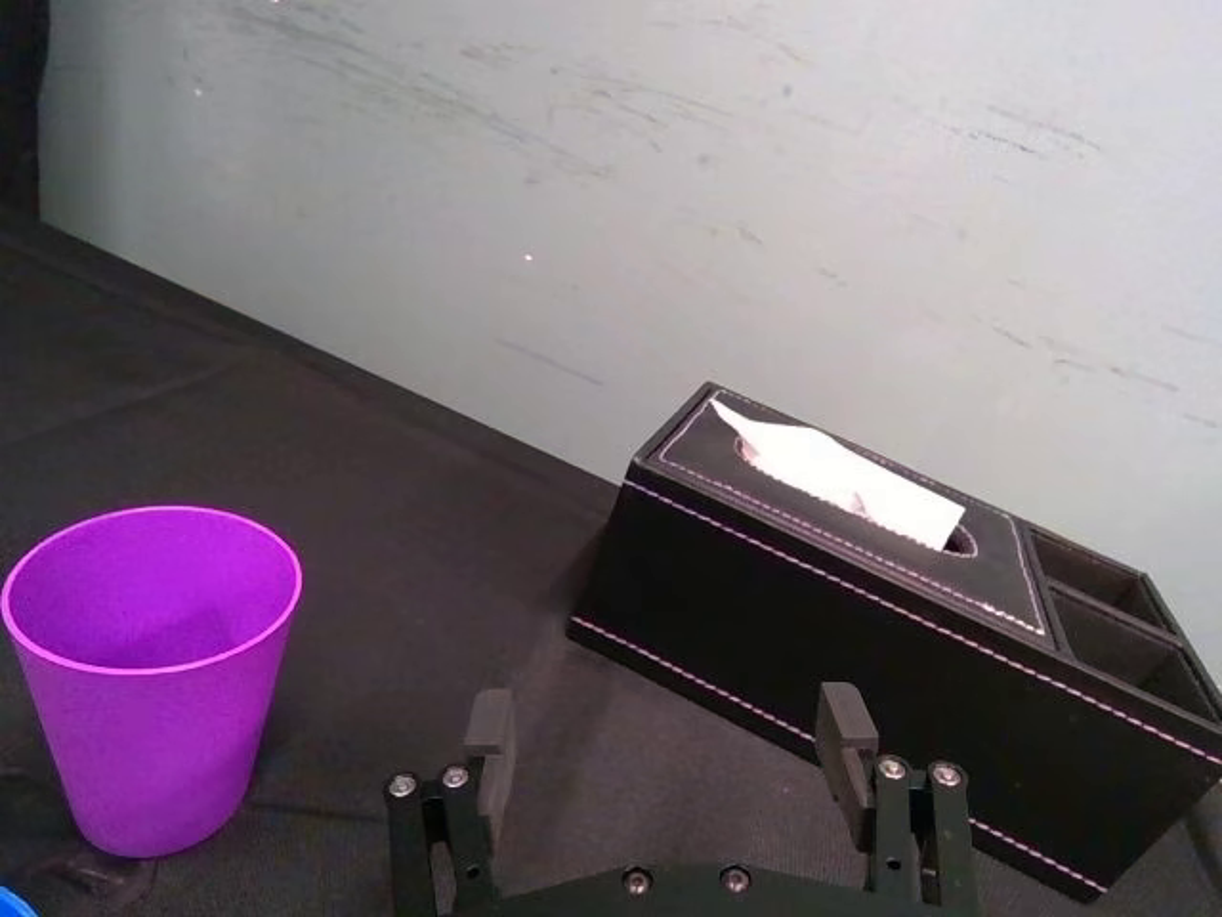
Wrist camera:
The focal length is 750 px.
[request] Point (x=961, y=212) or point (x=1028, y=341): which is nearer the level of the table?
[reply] point (x=1028, y=341)
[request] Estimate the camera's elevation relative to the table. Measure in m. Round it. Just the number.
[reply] 0.23
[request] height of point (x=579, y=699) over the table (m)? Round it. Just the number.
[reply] 0.00
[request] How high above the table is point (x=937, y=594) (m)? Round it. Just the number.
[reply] 0.10
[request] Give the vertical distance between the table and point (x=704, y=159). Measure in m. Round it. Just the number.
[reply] 0.18
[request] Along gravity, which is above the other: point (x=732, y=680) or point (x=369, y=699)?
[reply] point (x=732, y=680)
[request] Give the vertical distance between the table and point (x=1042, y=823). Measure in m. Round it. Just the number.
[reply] 0.03
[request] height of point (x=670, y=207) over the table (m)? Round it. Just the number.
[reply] 0.13
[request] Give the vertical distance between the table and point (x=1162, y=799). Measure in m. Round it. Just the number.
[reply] 0.06
